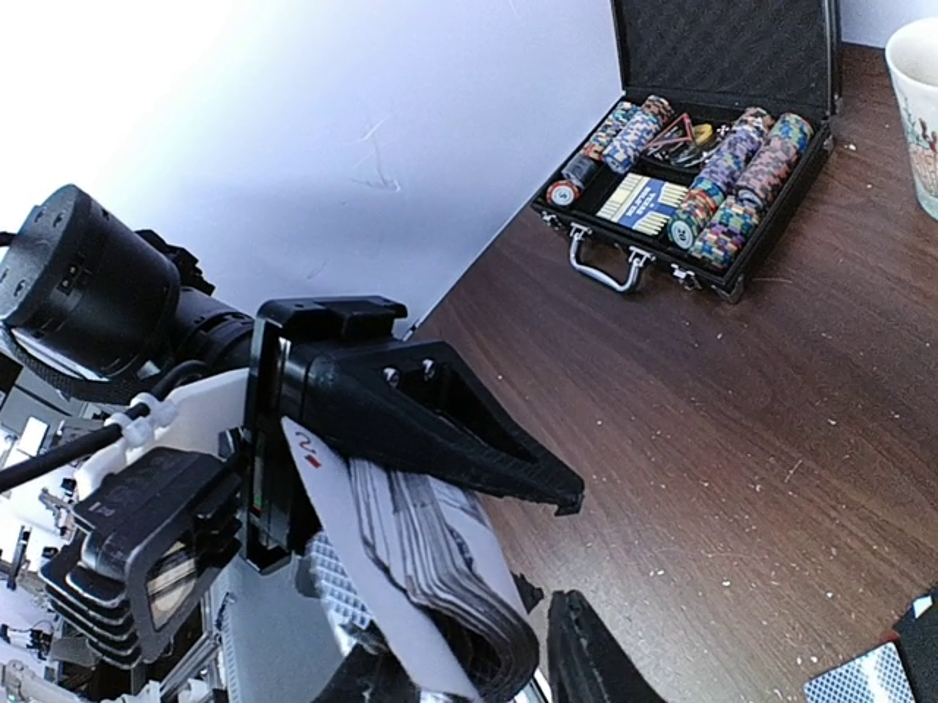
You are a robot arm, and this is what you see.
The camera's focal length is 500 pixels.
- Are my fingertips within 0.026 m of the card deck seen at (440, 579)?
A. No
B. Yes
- B.
